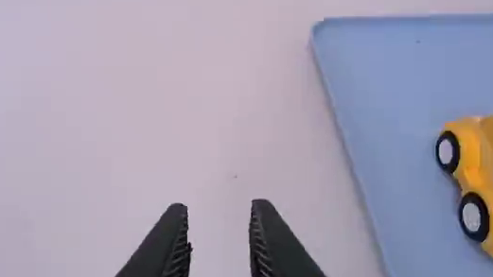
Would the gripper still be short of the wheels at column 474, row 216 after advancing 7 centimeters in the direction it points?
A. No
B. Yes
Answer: B
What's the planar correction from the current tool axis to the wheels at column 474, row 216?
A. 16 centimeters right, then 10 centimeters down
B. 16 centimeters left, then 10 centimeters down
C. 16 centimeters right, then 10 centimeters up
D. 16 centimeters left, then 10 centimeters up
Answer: A
